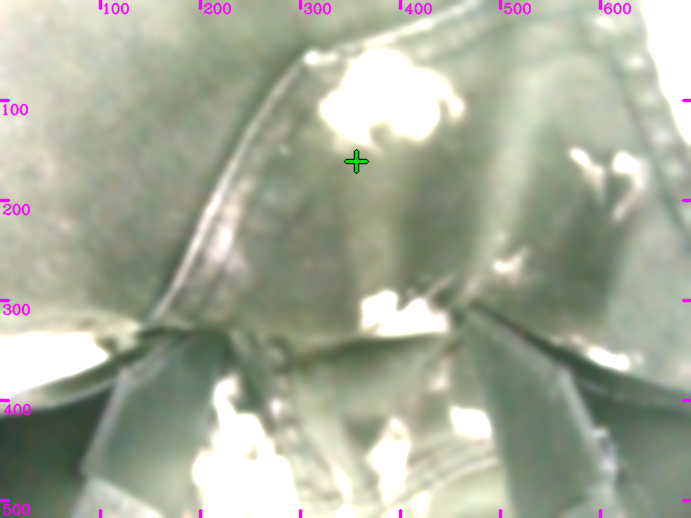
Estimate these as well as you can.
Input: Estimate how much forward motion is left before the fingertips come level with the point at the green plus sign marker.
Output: About 0.9 cm.
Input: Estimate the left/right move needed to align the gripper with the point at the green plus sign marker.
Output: Right by 0.4 cm.
